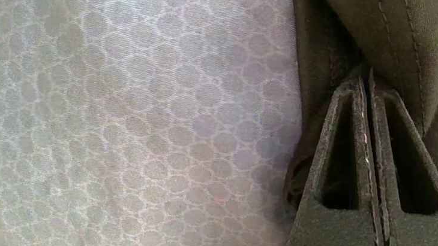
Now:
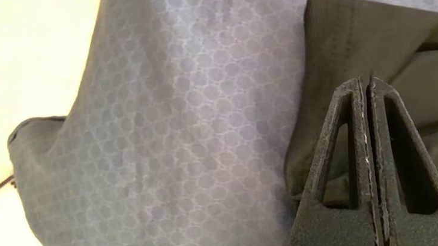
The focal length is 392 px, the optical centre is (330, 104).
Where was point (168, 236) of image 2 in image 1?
[116, 244]
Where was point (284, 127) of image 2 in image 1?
[266, 82]
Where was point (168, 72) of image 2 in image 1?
[71, 6]
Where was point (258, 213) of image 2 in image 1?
[239, 208]
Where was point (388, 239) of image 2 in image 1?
on the gripper
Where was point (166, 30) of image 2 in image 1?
out of view
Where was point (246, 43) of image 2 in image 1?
out of view
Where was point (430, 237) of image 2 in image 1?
on the gripper
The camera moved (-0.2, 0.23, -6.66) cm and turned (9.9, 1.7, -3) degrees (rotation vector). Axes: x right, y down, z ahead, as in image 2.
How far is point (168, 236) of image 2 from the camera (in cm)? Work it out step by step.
Match in image 1: (116, 244)
Lens distortion: small
Without the rotation = (116, 244) rotated by (-9.9, -1.7, 3) degrees = (73, 316)
Shift in x = 73 − 168 = -95 px
Pixels from centre = 73 − 330 = -257 px
Depth = (focal length × move right − pixels from centre × move ahead) / shift = (392 × (-0.2) − (-257) × (-6.66)) / (-95) = (-78.4 − 1711.62) / (-95) = -1790.02 / (-95) = 18.8 cm
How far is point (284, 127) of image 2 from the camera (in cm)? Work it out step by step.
Match in image 1: (266, 82)
Lens distortion: small
Without the rotation = (266, 82) rotated by (-9.9, -1.7, 3) degrees = (253, 146)
Shift in x = 253 − 284 = -31 px
Pixels from centre = 253 − 330 = -77 px
Depth = (focal length × move right − pixels from centre × move ahead) / shift = (392 × (-0.2) − (-77) × (-6.66)) / (-31) = (-78.4 − 512.82) / (-31) = -591.22 / (-31) = 19.1 cm
